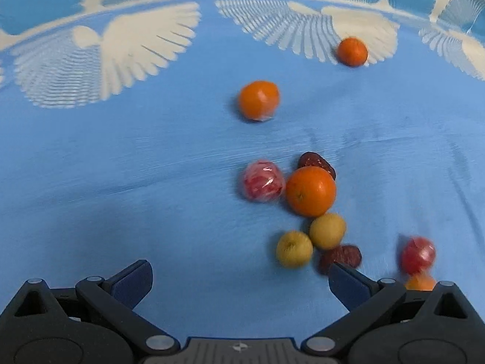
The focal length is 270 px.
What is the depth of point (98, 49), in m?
0.265
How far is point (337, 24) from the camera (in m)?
0.306
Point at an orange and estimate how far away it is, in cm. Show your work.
Pixel: (310, 189)
Edge pixels: (285, 191), (336, 191)
Apparent span = 336 - 285 = 51 px
Actual span ≈ 3.7 cm
Distance = focal length * actual span / apparent span = 270 * 3.7 / 51 = 19.6 cm
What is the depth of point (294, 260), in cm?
18.3
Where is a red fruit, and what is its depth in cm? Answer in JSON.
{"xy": [418, 255], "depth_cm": 17.9}
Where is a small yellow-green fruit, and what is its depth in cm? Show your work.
Pixel: (328, 229)
Edge pixels: (311, 240), (345, 222)
Apparent span = sqrt((345 - 311)^2 + (240 - 222)^2) = 38 px
Actual span ≈ 2.8 cm
Distance = focal length * actual span / apparent span = 270 * 2.8 / 38 = 19.9 cm
